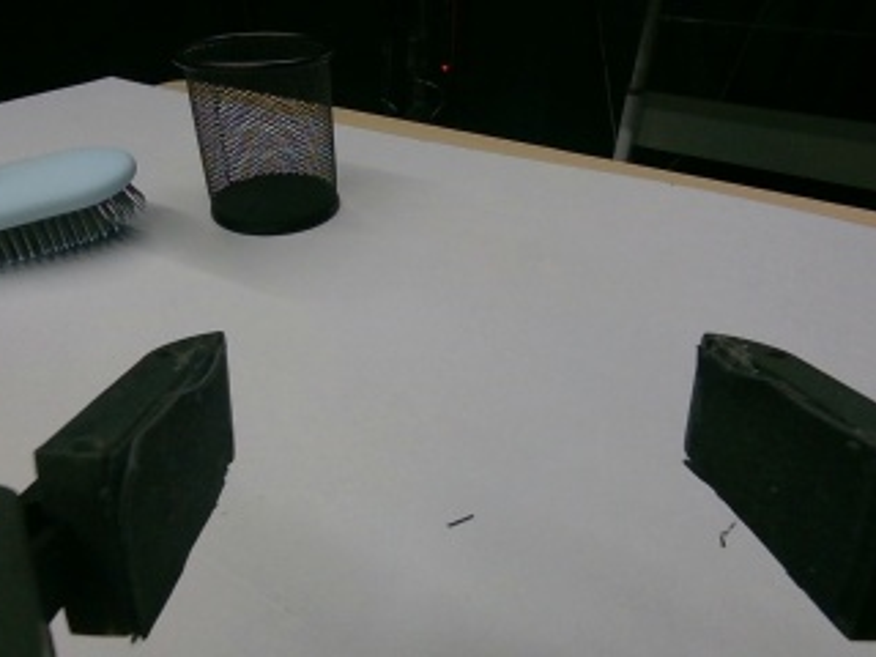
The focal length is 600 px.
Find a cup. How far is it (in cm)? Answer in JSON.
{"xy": [255, 72], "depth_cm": 30.4}
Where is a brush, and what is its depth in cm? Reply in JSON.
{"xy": [34, 209], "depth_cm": 31.9}
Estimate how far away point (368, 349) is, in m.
0.272
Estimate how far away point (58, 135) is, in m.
0.502
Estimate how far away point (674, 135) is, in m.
1.580
